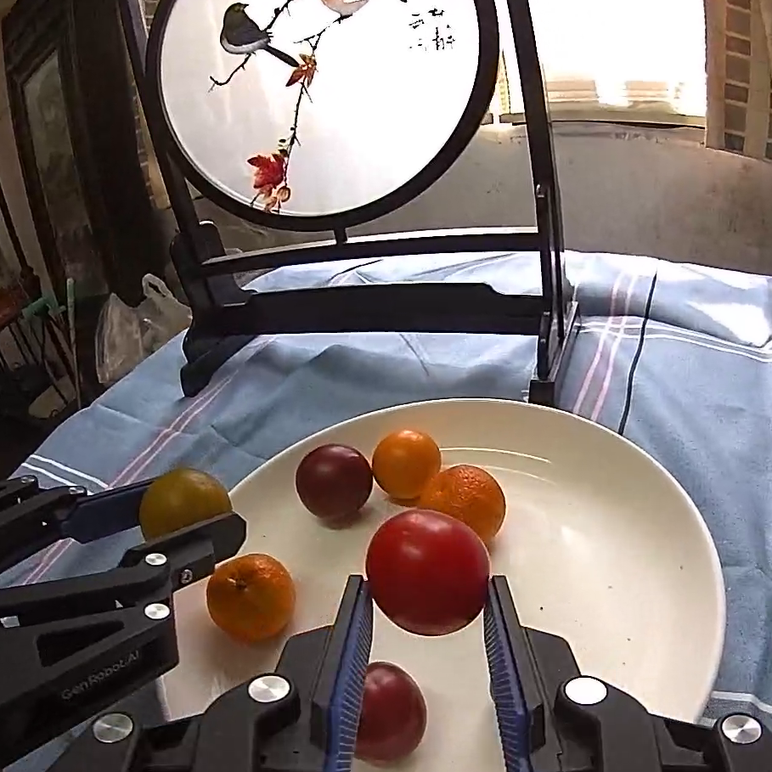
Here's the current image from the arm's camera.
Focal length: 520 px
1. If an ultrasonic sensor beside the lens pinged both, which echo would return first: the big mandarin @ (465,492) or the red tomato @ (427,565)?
The red tomato
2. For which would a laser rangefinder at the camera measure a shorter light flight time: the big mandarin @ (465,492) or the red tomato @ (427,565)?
The red tomato
